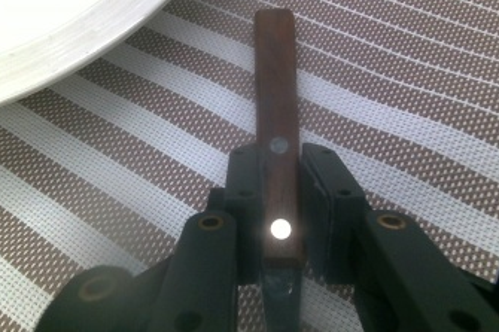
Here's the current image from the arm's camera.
[request] Which way should the camera turn, right or left, for the striped placemat at pixel (79, 171) to still be visible after whatever is at the centre of the current view has left the frame?
[reply] left
[request] Of the two upright gridlines in a rule-of-thirds overlay, which one, right or left, is more distant from the white plate at pixel (27, 26)?
[reply] right
